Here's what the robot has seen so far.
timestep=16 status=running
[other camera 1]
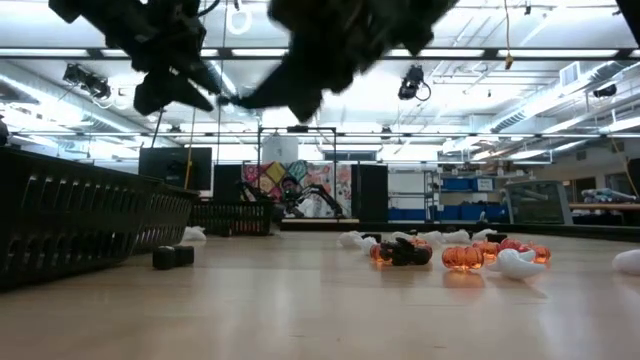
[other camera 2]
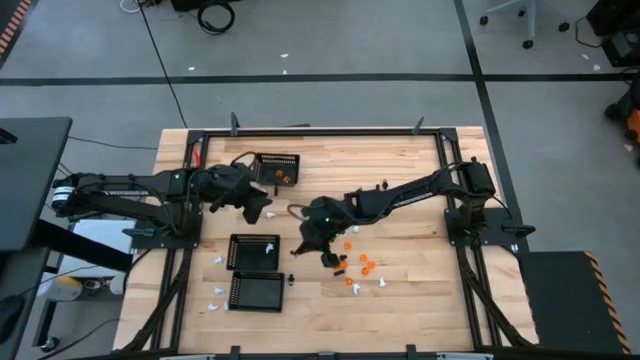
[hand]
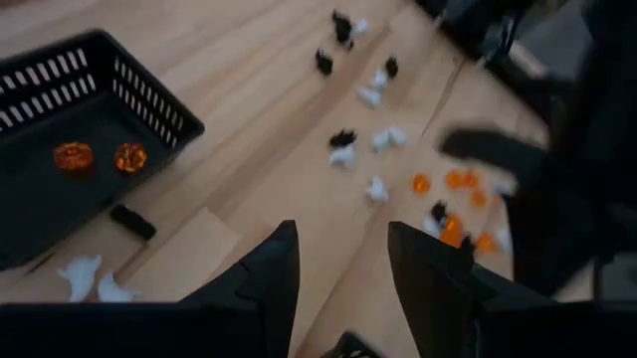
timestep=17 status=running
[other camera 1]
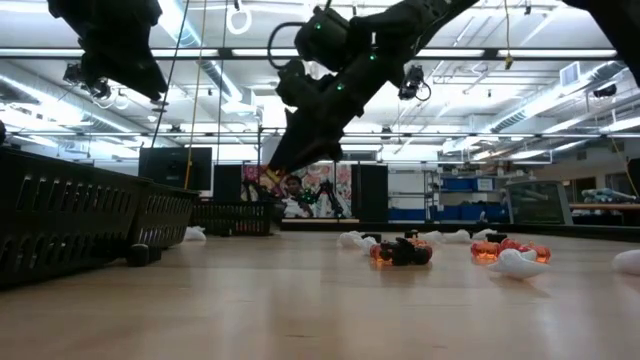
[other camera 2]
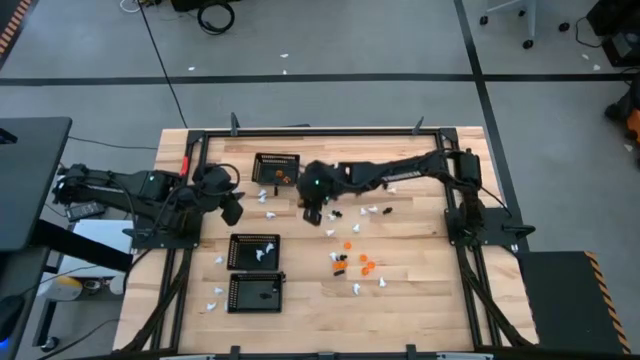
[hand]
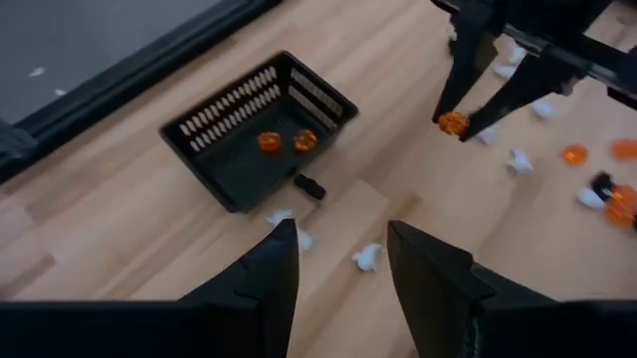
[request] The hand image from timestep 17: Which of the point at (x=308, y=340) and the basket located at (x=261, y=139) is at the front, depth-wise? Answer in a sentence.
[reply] The nearer to the camera, of the point at (x=308, y=340) and the basket located at (x=261, y=139), is the point at (x=308, y=340).
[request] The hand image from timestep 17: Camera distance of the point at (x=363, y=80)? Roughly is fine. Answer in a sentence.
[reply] The range from the camera to the point at (x=363, y=80) is 402 mm.
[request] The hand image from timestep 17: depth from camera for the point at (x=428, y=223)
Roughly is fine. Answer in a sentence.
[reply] The distance between the lens and the point at (x=428, y=223) is 323 mm.
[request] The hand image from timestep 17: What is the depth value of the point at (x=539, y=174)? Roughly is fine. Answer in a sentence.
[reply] The distance from the camera to the point at (x=539, y=174) is 355 mm.
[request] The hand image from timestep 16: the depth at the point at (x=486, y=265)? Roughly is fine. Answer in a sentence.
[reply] Measured from the camera, the point at (x=486, y=265) is 391 mm away.
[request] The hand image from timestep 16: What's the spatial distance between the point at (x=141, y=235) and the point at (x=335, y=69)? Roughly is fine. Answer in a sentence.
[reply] The Euclidean distance from the point at (x=141, y=235) to the point at (x=335, y=69) measures 303 mm.
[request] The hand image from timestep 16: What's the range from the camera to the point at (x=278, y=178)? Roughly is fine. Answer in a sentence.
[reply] The point at (x=278, y=178) appears at a camera distance of 319 mm.
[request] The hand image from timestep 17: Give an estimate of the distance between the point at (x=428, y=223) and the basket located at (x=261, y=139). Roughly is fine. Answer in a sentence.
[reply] The segment joining the point at (x=428, y=223) and the basket located at (x=261, y=139) has a length of 193 mm.
